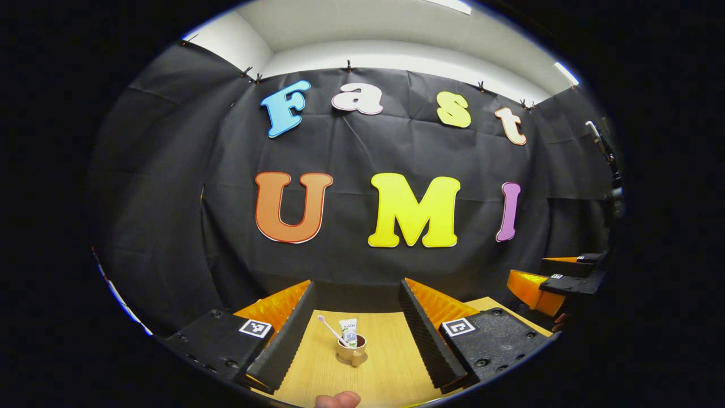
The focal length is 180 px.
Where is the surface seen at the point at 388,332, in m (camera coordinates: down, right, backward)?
(0.537, 0.098, -0.504)

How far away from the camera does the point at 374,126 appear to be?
66.8cm

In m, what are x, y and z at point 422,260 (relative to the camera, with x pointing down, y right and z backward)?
(0.236, 0.227, -0.627)

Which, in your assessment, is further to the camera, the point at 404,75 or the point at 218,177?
the point at 404,75

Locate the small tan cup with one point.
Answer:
(351, 354)

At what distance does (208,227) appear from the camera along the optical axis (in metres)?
0.56

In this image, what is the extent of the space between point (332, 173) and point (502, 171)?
0.78m

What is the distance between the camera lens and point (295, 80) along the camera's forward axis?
2.178 feet

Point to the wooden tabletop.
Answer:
(390, 368)

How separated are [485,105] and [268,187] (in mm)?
1239

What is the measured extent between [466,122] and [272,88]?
1023 millimetres

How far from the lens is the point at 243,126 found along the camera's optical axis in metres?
0.61

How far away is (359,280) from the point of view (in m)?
0.62

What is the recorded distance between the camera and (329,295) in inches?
24.26

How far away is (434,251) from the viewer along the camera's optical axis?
63.0 centimetres

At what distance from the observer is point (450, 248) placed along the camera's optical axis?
2.065 feet

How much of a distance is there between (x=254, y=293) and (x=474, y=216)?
1013 millimetres
